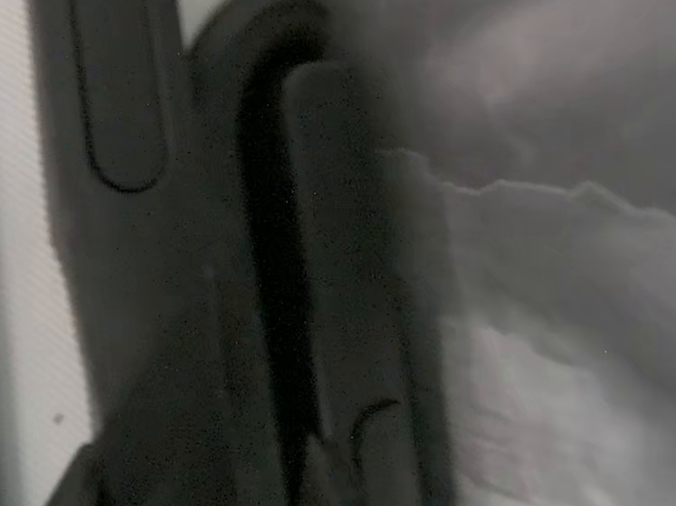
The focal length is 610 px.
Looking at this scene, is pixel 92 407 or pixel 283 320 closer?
pixel 92 407

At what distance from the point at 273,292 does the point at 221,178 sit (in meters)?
0.023

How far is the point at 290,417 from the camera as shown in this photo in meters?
0.114

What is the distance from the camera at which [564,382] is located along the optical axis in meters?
0.121

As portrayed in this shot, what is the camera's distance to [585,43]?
0.341 ft

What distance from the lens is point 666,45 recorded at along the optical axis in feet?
0.311

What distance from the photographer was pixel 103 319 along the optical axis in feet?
0.275

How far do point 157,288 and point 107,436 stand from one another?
0.77 inches

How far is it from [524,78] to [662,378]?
4.8cm

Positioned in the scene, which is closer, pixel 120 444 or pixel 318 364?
pixel 120 444

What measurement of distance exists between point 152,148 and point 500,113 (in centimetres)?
6.7

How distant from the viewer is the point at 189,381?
3.57 inches

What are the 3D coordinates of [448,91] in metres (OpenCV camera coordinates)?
(0.022, -0.032, 0.130)

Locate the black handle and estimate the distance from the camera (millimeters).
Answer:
[181, 304], 90 millimeters

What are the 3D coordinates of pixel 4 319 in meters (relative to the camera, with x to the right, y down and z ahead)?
(-0.048, 0.009, 0.084)

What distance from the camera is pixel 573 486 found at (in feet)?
0.408

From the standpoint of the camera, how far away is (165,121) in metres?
0.088

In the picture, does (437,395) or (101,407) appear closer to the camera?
(101,407)
